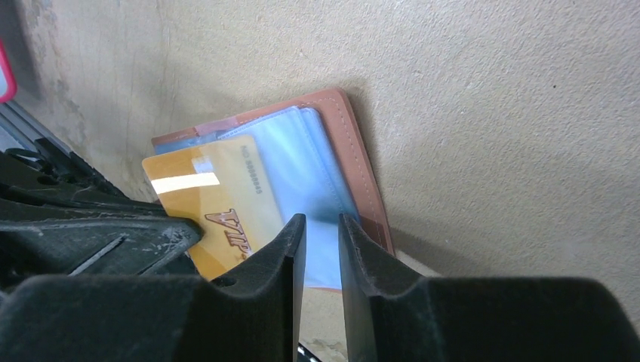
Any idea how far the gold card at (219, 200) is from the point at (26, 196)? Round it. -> 9 centimeters
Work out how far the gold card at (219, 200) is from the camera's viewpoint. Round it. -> 16 centimeters
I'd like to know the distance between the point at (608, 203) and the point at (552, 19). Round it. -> 5 centimeters
